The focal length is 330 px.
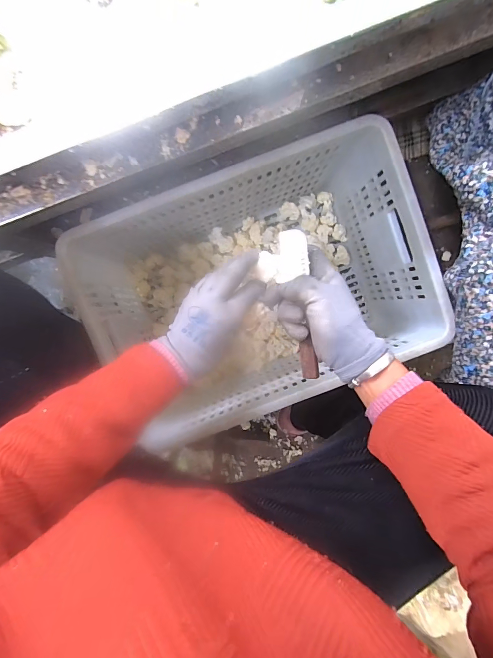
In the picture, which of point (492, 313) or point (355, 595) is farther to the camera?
point (492, 313)

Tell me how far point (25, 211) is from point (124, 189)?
6.63 inches

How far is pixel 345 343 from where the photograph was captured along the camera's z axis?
0.313 m

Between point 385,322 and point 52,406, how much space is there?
0.618 metres

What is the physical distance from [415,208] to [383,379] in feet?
0.989

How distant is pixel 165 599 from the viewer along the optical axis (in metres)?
0.121

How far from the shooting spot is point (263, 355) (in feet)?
2.320

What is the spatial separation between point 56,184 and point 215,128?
18.2 centimetres

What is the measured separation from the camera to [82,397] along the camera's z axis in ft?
0.989

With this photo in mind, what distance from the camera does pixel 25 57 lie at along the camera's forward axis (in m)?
0.364

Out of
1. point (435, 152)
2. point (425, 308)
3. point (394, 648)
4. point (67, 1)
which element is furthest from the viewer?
point (425, 308)

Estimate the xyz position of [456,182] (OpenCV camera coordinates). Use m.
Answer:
(0.260, -0.181, 0.408)

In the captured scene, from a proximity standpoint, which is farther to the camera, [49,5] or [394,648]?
[49,5]

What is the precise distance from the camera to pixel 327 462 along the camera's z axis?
0.373 m

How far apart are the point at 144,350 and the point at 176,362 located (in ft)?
0.121

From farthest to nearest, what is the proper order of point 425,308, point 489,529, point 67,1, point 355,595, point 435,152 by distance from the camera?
point 425,308 → point 435,152 → point 67,1 → point 489,529 → point 355,595

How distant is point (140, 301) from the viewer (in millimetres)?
724

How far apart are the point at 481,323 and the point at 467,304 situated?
28mm

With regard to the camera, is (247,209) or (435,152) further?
(247,209)

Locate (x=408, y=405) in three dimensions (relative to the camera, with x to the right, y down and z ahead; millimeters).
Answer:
(140, 66, 286)

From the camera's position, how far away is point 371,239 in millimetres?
625

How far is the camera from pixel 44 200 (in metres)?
0.353

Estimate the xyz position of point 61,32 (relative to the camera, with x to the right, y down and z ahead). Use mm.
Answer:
(-205, -330, 367)
